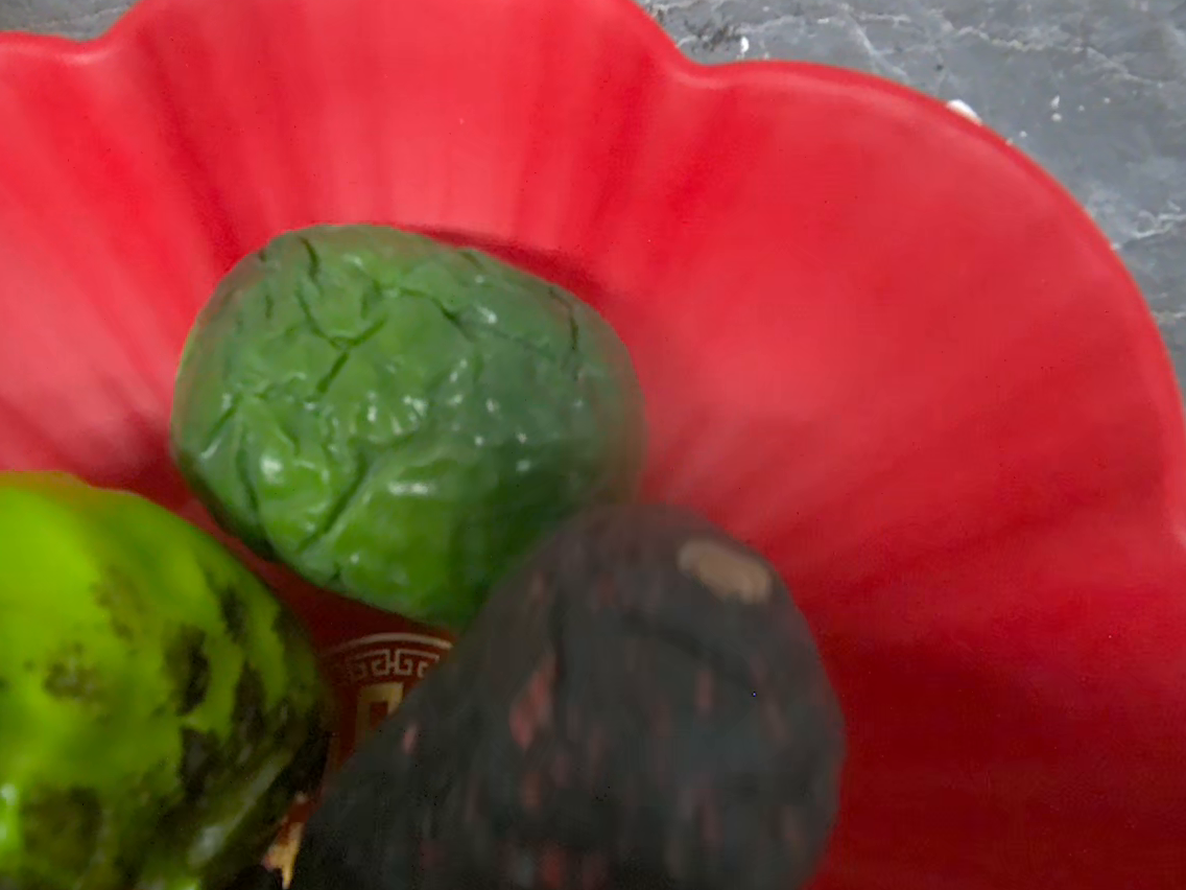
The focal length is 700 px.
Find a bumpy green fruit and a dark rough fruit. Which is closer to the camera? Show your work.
Bumpy green fruit: pixel (407, 402), depth: about 9.1 cm
Dark rough fruit: pixel (561, 850), depth: about 6.7 cm
Compare the depths: 6.7 < 9.1
Answer: dark rough fruit
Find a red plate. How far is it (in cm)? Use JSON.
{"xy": [1153, 881], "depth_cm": 10.1}
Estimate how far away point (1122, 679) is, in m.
0.101
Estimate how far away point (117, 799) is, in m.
0.074
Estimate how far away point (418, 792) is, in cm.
7.5
